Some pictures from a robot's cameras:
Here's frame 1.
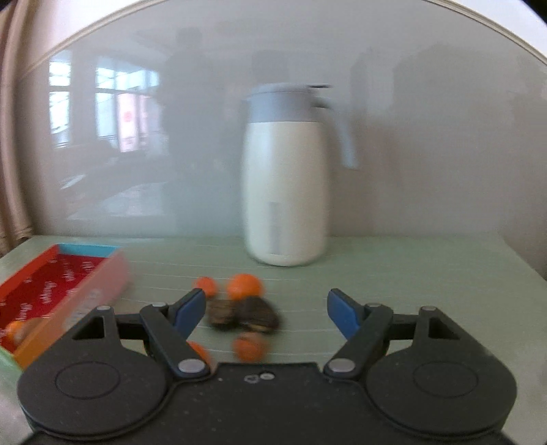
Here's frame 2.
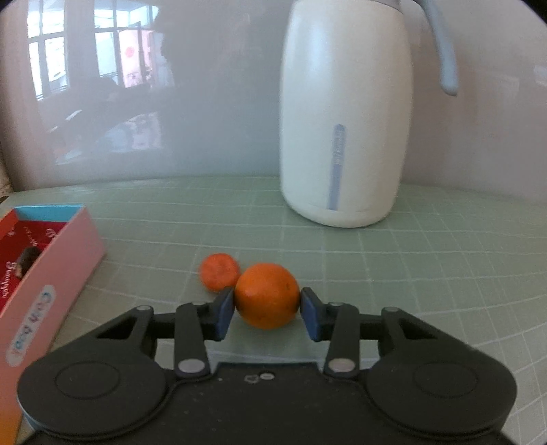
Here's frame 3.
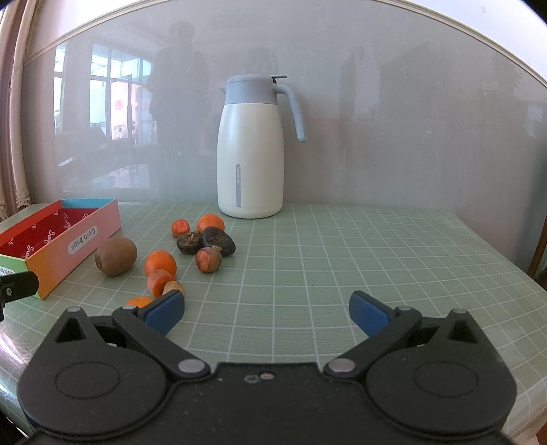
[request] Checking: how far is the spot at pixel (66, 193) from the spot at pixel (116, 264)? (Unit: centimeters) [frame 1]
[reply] 41.2 cm
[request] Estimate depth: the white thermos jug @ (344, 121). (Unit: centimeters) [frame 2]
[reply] 17.8 cm
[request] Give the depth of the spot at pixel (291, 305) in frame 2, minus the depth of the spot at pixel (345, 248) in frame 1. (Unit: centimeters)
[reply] -30.1 cm
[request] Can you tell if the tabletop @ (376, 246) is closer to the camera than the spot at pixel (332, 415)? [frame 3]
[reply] No
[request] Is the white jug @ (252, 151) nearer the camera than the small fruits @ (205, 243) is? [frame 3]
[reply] No
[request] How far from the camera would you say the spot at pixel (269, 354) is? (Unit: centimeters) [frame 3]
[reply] 19.4 cm
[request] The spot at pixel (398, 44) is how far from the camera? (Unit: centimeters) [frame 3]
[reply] 41.3 cm
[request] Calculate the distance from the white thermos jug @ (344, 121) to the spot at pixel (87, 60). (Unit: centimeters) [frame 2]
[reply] 41.3 cm
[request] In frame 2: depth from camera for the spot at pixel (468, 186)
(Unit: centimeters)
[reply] 30.7 cm
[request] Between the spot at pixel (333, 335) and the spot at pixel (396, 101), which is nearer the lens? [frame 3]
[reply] The spot at pixel (333, 335)
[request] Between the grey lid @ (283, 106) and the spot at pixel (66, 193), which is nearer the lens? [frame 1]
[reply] The grey lid @ (283, 106)
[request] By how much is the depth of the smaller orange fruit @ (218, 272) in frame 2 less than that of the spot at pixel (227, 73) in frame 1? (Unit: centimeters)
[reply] 21.8 cm
